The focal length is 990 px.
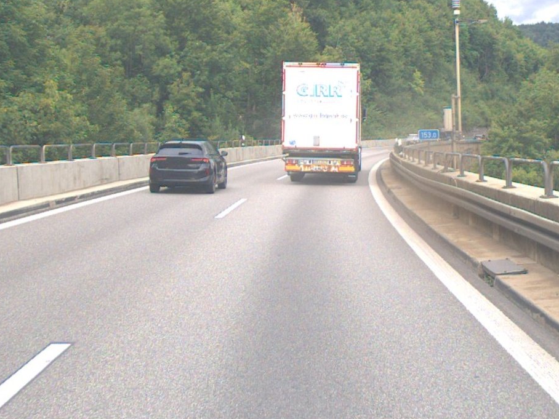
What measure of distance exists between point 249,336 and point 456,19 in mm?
13674

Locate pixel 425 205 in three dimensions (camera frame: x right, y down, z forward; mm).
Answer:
(3113, -76, 21128)

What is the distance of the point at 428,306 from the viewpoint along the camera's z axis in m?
9.38

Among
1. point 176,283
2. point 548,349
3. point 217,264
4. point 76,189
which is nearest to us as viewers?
point 548,349

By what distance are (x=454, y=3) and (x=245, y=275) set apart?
35.4ft

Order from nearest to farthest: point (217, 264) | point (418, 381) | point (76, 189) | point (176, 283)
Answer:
point (418, 381), point (176, 283), point (217, 264), point (76, 189)

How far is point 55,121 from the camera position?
3353 cm

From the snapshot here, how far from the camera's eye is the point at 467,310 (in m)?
9.17

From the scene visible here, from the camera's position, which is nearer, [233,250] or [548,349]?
[548,349]

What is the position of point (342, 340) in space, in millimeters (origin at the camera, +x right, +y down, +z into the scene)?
(489, 965, 7750)

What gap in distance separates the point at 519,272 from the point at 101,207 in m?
12.7

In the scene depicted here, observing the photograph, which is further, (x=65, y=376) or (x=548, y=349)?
(x=548, y=349)

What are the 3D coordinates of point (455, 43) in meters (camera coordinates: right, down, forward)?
(3.62, -3.23, 20.14)

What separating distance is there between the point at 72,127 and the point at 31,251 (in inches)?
685

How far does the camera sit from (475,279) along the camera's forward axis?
11.0 metres

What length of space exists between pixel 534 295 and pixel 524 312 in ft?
0.96

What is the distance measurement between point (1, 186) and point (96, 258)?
25.7ft

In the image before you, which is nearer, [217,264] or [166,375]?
[166,375]

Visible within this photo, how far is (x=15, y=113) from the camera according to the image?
27012mm

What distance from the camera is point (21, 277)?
10877mm

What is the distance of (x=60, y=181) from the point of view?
24.1 meters

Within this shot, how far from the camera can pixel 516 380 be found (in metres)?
6.48

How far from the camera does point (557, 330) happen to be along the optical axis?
26.5 feet
